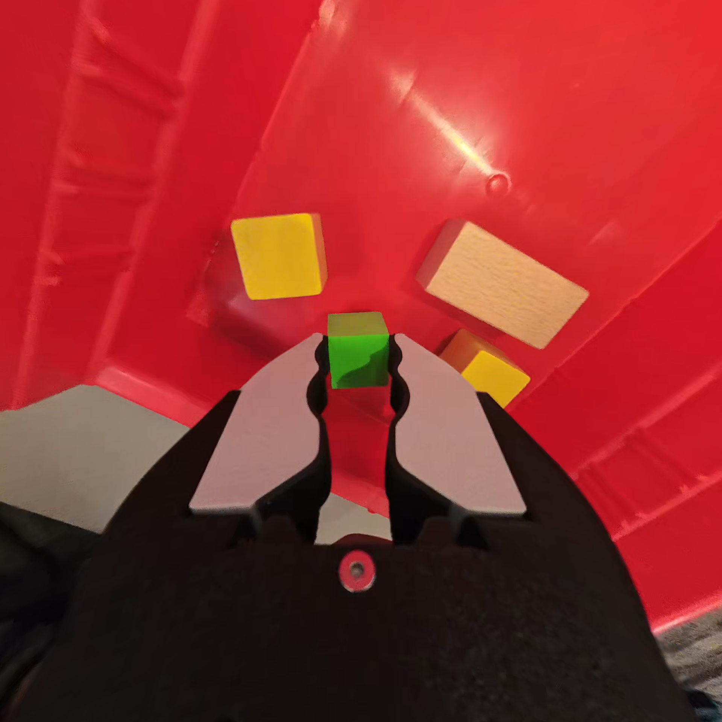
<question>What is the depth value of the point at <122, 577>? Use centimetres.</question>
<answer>It's 5.1 cm away.</answer>
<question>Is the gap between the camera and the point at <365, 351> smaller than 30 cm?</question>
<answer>yes</answer>
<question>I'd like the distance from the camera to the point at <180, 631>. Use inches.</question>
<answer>Roughly 1.7 in from the viewpoint.</answer>
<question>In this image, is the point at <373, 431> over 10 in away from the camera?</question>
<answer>no</answer>
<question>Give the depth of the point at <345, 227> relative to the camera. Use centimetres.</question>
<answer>13.9 cm.</answer>
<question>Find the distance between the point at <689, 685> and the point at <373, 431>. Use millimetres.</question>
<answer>I'd say 3492 mm.</answer>
